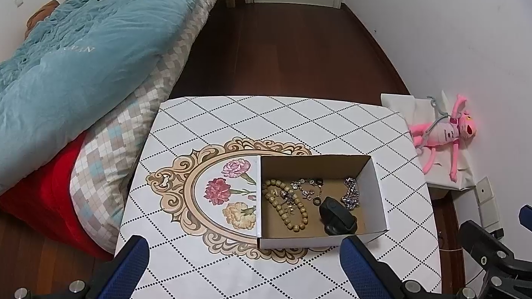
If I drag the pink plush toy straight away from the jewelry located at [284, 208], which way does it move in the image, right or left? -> Right.
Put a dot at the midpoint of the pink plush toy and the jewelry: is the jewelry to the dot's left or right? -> Left.
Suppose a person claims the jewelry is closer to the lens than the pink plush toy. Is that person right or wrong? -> Right.
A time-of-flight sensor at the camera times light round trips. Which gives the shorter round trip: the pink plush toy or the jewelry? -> The jewelry.
